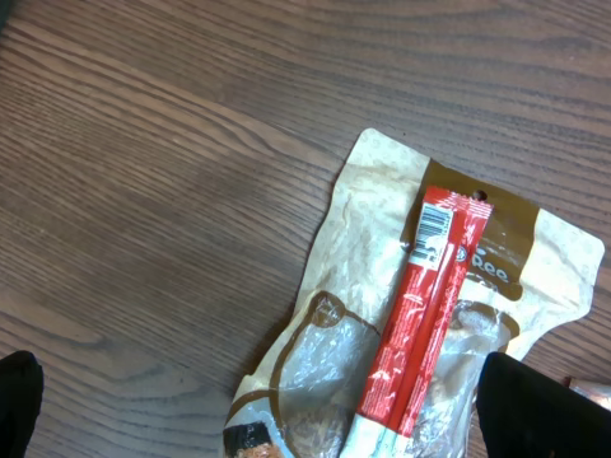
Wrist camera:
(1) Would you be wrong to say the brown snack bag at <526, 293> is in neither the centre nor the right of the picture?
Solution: yes
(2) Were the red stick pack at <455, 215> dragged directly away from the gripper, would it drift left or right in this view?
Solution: right
